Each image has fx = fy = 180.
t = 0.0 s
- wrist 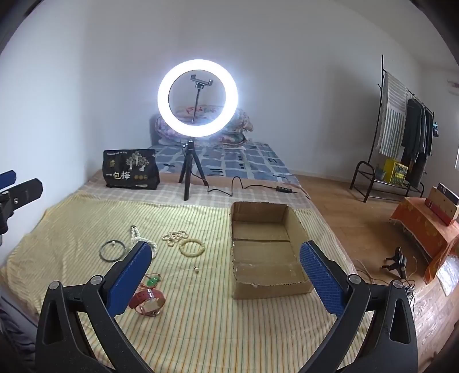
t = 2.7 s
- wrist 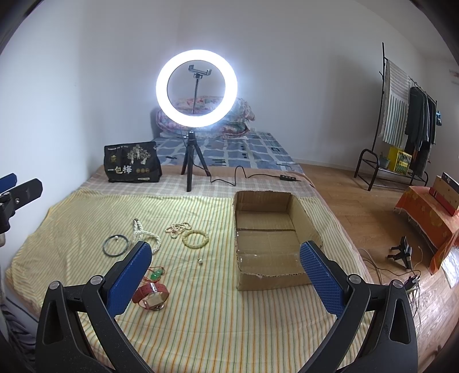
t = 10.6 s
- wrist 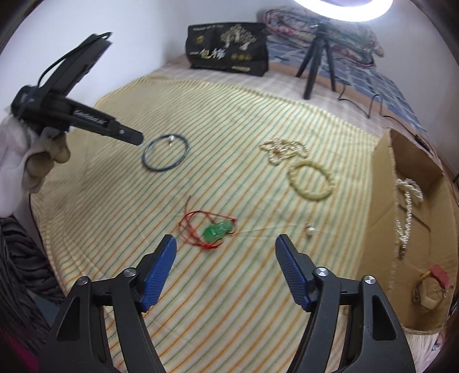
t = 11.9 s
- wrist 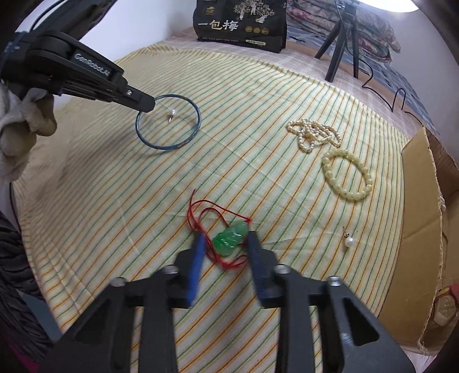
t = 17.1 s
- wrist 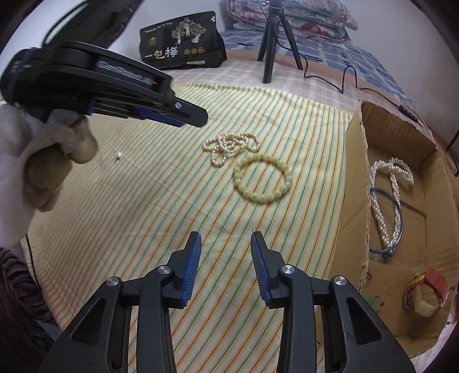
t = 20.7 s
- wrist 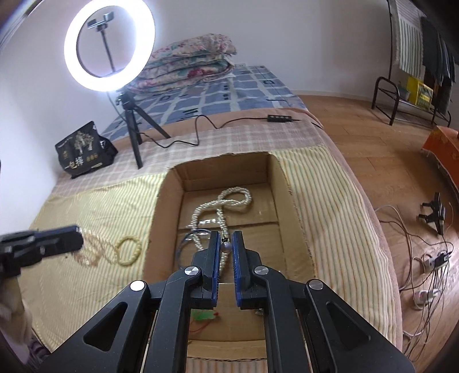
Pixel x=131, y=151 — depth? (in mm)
480 mm.
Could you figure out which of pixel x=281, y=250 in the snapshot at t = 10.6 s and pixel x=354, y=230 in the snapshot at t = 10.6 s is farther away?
Pixel x=354, y=230 in the snapshot at t = 10.6 s.
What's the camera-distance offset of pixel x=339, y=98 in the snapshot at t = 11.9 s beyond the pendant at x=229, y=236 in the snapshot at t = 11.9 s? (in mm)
83 mm.
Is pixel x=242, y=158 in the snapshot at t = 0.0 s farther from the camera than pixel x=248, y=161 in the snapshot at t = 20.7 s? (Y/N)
Y.
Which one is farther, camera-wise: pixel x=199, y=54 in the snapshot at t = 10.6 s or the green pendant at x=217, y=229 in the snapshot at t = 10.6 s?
Pixel x=199, y=54 in the snapshot at t = 10.6 s.
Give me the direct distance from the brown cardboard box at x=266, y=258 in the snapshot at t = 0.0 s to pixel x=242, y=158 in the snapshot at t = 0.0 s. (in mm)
855 mm.
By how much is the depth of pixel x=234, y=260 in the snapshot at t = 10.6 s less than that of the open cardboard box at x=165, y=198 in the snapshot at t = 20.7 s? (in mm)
95 mm.
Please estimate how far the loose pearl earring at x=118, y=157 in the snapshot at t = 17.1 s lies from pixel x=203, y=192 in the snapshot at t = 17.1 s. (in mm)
151 mm.
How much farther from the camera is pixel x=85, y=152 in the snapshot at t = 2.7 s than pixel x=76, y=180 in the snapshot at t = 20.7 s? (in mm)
133 mm.
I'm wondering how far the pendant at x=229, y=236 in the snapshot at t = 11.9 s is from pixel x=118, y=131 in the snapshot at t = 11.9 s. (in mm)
180 mm.
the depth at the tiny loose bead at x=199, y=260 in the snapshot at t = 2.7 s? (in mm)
336 mm.
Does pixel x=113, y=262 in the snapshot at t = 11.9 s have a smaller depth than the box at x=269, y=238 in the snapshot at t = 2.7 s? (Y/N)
Y.
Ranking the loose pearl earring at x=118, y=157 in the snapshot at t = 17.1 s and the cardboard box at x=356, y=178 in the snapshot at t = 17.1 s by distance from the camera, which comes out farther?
The loose pearl earring.
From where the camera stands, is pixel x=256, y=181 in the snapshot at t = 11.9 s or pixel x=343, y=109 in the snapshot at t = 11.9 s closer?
Pixel x=256, y=181 in the snapshot at t = 11.9 s.
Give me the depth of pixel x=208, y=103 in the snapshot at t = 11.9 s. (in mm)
192 mm.
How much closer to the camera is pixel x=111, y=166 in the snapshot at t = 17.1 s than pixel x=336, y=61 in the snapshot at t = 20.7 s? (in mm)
842 mm.
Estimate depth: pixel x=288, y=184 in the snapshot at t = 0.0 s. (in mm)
805 mm.
